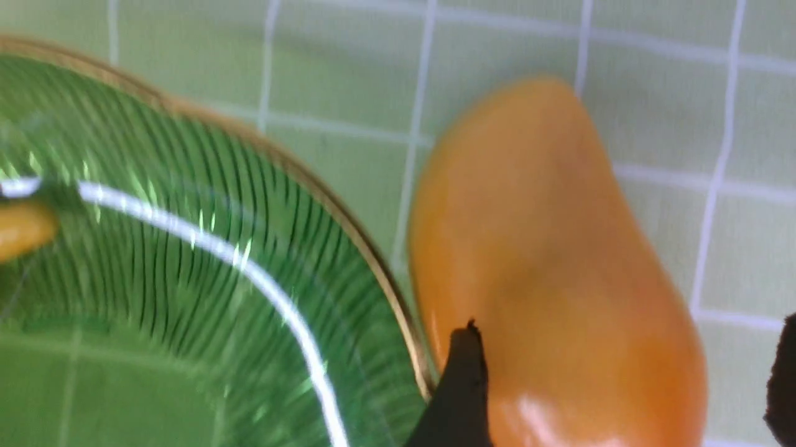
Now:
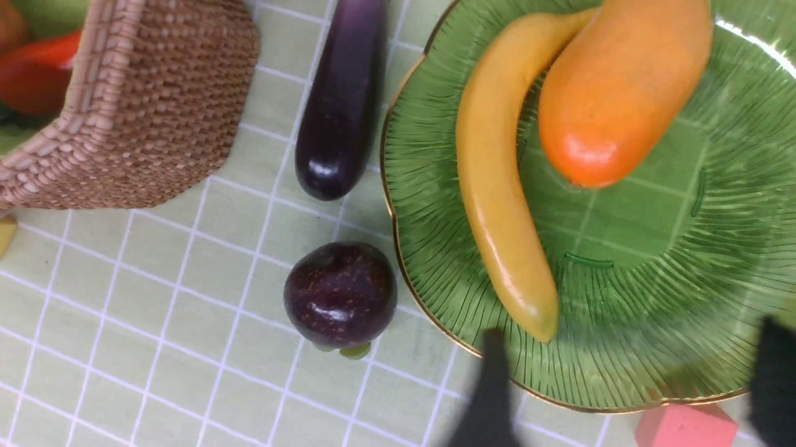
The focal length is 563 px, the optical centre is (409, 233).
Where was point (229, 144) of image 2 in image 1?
out of view
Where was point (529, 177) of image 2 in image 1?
out of view
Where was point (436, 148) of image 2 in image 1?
out of view
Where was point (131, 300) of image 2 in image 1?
out of view
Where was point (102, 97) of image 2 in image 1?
out of view
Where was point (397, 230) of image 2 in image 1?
out of view
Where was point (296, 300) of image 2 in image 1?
out of view
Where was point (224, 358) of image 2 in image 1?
out of view
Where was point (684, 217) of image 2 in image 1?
out of view
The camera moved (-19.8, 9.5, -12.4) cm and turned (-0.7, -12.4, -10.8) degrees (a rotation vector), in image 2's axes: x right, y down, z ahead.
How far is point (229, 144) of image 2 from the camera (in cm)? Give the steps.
In image 1: out of view, so can't triangulate
Depth ~ 38.1 cm
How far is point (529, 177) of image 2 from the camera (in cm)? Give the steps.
In image 1: out of view, so can't triangulate
Depth ~ 33.5 cm
